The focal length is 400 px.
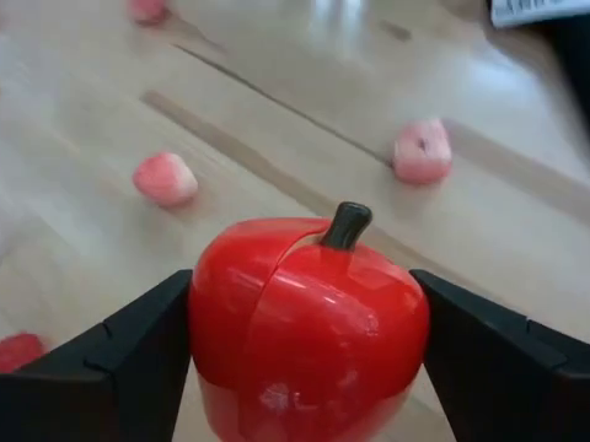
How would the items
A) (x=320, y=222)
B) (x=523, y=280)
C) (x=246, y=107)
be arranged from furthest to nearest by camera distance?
(x=246, y=107)
(x=523, y=280)
(x=320, y=222)

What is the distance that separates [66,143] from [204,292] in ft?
0.642

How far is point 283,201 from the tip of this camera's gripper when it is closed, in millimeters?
101

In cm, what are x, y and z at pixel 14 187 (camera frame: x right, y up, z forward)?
(-16.1, 1.9, 22.0)

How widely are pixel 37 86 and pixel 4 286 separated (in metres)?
0.132

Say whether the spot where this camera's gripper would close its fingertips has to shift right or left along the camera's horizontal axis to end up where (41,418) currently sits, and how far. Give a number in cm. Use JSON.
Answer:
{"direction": "left", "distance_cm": 3.3}

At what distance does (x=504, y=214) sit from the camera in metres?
0.197

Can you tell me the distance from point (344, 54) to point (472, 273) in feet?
0.473

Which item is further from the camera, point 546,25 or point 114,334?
point 546,25

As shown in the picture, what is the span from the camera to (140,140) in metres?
0.227

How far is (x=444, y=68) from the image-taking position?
233 mm

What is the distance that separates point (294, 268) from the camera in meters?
0.080

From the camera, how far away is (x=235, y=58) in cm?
24.6

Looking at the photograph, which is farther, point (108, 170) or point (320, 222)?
point (108, 170)

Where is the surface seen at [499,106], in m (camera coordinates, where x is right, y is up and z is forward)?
(0.110, 0.062, 0.221)

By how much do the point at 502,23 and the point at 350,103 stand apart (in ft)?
0.331

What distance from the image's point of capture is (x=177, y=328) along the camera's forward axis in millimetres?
85

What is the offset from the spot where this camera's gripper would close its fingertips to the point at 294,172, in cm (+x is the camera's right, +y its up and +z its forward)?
(-0.5, 4.4, 10.2)

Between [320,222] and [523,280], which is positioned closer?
[320,222]

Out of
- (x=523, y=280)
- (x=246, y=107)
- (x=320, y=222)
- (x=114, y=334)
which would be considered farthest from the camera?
(x=246, y=107)

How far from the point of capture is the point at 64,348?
0.211 ft

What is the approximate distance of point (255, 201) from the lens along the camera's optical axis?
0.207 meters

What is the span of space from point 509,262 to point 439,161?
56 millimetres

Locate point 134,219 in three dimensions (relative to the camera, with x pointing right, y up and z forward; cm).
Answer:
(-8.5, 0.1, 20.8)

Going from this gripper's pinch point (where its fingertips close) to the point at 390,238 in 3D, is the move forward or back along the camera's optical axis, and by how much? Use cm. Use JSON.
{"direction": "forward", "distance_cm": 8.5}

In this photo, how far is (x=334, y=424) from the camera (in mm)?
78

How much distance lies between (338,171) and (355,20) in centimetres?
10.9
